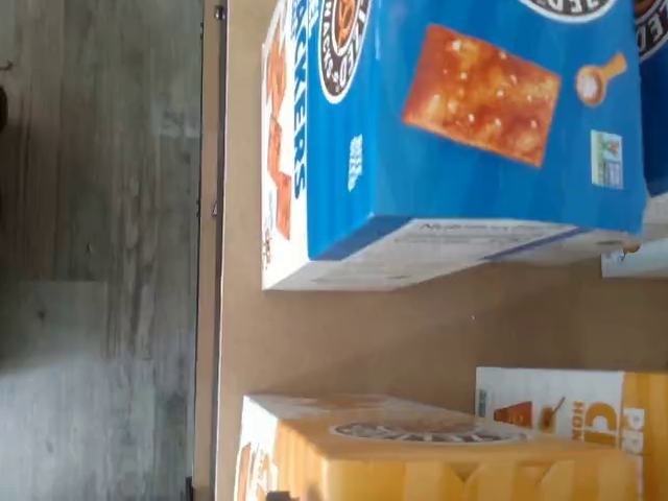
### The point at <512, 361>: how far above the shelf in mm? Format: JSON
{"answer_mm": 0}

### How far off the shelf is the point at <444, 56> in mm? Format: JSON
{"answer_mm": 214}

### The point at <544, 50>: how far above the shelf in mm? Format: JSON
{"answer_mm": 216}

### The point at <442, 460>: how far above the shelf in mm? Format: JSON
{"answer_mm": 214}

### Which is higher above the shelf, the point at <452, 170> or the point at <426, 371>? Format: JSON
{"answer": "point at <452, 170>"}

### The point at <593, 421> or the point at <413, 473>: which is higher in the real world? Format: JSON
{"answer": "point at <413, 473>"}

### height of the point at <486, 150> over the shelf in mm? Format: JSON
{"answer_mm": 215}

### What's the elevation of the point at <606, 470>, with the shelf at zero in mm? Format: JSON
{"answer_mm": 215}

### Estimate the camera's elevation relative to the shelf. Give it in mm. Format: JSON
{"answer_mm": 338}

